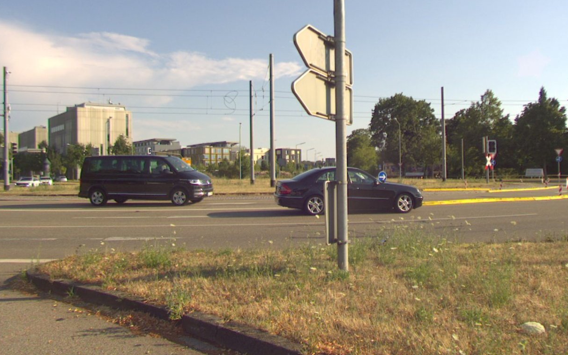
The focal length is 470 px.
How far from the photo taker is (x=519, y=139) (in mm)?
61728

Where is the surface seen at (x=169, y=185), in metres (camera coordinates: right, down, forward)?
(-4.36, 0.30, 18.05)

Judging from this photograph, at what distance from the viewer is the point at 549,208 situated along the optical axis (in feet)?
47.6

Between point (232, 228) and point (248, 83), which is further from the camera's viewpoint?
point (248, 83)

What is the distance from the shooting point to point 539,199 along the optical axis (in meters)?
18.5

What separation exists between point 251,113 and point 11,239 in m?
30.4

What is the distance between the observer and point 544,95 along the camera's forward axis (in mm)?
62049

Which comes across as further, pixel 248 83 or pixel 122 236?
pixel 248 83

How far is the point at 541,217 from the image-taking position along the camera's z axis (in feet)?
39.7

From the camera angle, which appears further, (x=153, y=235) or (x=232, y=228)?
(x=232, y=228)

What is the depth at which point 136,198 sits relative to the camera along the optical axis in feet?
60.4

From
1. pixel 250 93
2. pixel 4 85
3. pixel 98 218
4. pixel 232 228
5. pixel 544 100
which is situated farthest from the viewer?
pixel 544 100

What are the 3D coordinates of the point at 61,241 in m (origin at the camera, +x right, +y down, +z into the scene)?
(-4.48, 1.25, 9.69)

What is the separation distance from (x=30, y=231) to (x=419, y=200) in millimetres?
12642

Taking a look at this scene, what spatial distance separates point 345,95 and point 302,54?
0.86 metres

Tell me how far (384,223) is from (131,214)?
973 cm

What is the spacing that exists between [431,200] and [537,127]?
5290 cm

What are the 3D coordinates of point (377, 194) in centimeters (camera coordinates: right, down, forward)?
(285, 50, 1418)

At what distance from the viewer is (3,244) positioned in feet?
31.0

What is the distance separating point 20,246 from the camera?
30.3 feet

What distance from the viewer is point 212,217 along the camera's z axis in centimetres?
1356

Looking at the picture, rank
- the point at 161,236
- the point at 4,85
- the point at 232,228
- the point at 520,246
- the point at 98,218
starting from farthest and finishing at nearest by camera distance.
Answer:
the point at 4,85 > the point at 98,218 > the point at 232,228 > the point at 161,236 > the point at 520,246

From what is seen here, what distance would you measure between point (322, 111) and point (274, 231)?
544cm
